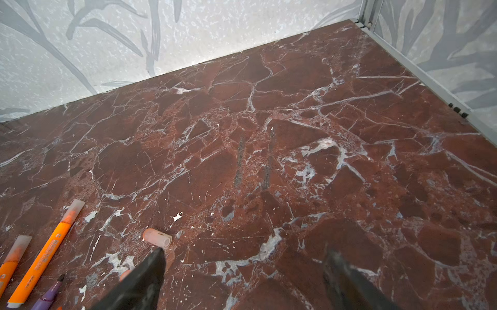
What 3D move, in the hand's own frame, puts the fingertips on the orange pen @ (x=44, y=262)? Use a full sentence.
Shift 27.8 centimetres to the left, 14.9 centimetres down and 9.9 centimetres forward.

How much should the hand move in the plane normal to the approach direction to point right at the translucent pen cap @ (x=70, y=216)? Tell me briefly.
Move 27.2 centimetres to the left and 11.9 centimetres down.

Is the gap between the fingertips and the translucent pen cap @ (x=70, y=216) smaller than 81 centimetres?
yes

